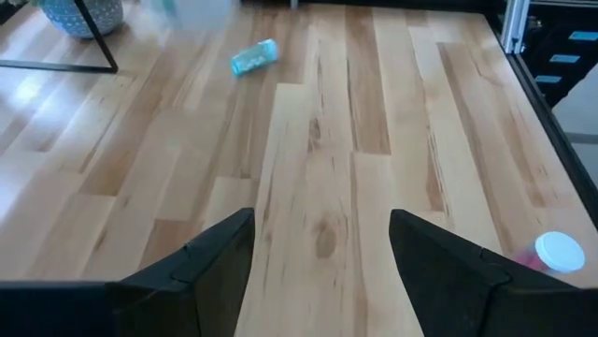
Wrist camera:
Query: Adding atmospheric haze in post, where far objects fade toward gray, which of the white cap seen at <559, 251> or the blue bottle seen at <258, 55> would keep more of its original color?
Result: The white cap
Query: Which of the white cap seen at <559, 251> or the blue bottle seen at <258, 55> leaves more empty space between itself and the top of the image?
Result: The white cap
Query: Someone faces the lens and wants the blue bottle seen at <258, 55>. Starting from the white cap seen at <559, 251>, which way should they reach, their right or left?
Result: Right
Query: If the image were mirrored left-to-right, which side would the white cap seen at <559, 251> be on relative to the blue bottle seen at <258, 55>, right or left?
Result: Left
